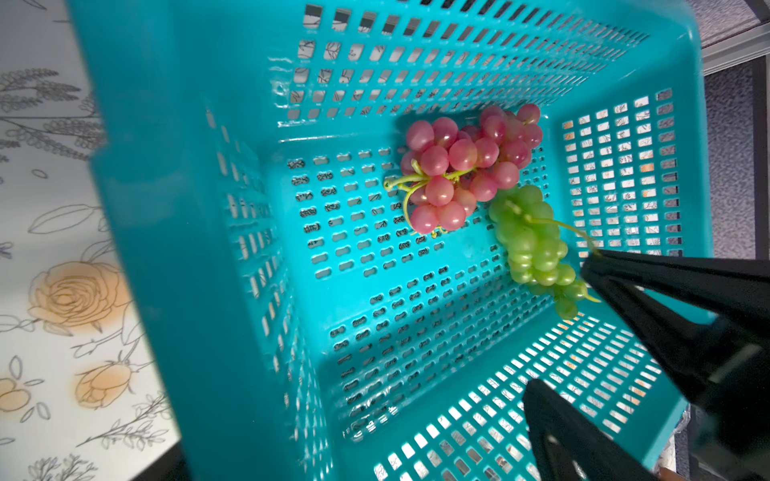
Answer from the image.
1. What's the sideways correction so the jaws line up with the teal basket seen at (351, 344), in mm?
From here, 24mm left.
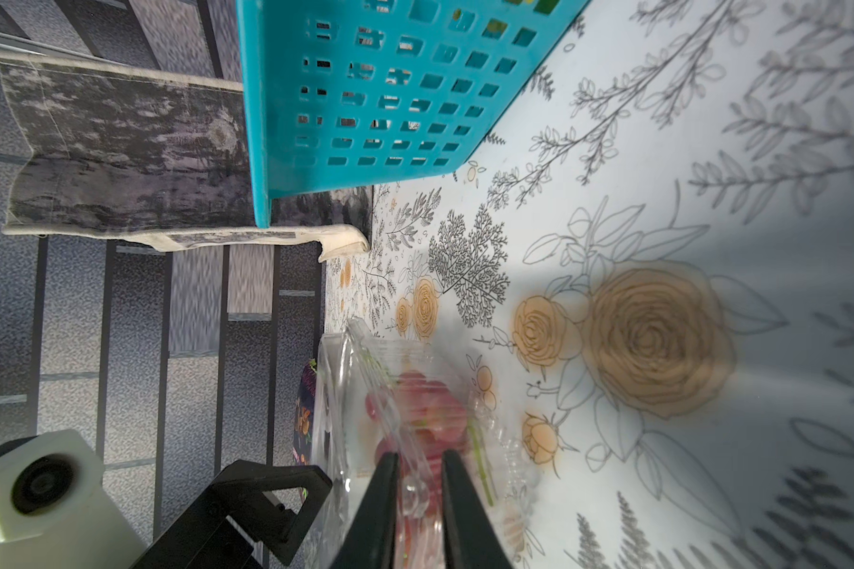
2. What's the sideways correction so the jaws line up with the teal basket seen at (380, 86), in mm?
From here, 13mm left.
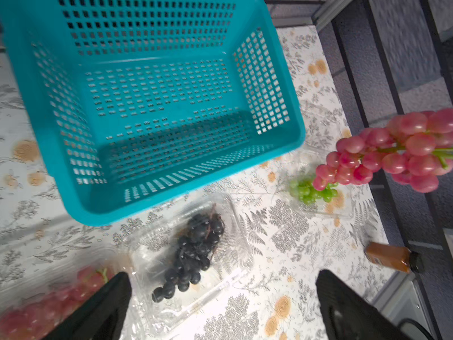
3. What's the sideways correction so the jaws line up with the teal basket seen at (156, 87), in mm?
From here, 114mm left.
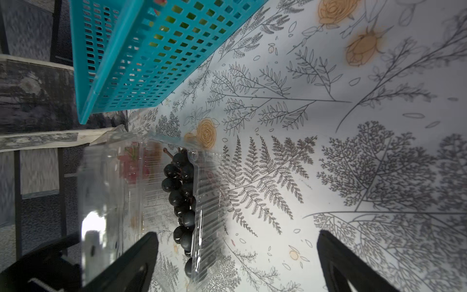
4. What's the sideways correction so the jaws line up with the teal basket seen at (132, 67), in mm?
From here, 113mm left.
